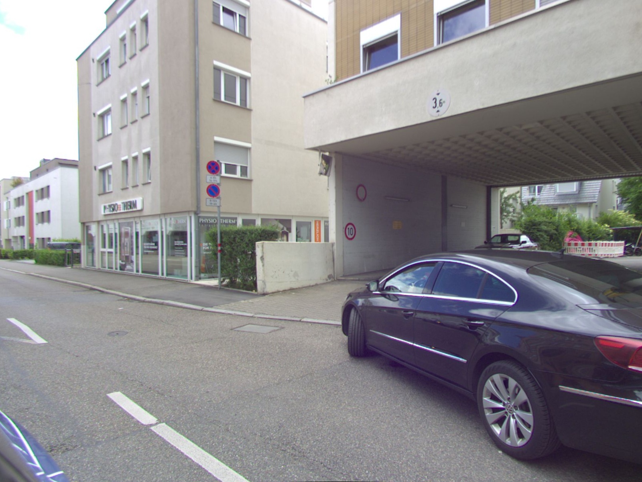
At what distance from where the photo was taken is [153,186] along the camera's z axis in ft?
54.8

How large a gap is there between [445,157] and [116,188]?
15.3m

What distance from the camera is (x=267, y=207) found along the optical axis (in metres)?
16.8

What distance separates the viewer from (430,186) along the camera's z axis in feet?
54.9

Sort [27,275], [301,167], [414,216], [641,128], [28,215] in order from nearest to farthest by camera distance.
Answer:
[641,128], [414,216], [301,167], [27,275], [28,215]

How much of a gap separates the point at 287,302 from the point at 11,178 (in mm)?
81449

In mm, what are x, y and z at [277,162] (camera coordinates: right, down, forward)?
(-1860, -3247, 17137)

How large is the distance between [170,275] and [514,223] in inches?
864

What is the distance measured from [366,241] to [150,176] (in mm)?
9511

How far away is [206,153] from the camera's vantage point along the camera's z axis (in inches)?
586

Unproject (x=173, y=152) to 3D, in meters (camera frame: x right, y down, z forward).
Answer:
(-5.57, -3.23, 15.40)

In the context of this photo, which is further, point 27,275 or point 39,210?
point 39,210

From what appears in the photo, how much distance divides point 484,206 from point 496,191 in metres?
1.86

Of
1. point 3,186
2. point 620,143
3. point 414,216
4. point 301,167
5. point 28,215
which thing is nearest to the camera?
point 620,143

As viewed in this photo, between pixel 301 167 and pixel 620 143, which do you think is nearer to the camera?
pixel 620 143

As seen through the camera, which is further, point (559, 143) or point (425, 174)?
point (425, 174)

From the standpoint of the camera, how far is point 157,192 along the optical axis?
1635 centimetres

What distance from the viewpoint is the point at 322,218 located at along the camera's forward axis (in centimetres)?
1932

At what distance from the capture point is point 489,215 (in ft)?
68.5

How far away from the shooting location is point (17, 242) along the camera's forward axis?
64550 mm

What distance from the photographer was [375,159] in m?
14.0

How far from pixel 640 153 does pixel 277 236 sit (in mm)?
12233

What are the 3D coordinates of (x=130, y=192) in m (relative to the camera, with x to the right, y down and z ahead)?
(-8.53, -2.13, 18.39)
